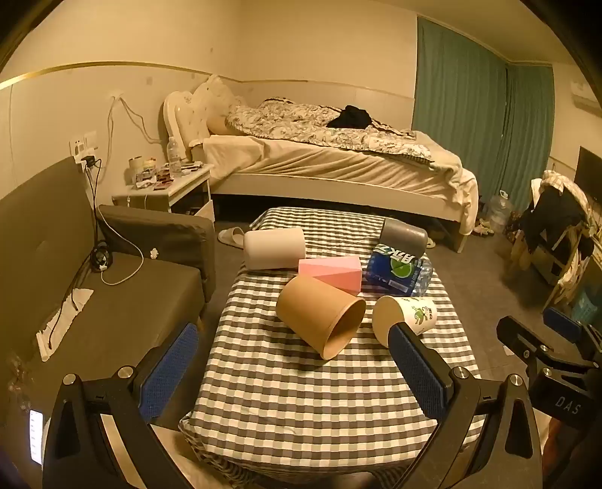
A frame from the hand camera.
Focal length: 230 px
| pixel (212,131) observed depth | 1.5 m. |
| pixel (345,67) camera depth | 1.9 m. |
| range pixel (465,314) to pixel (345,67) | 2.7 m. |
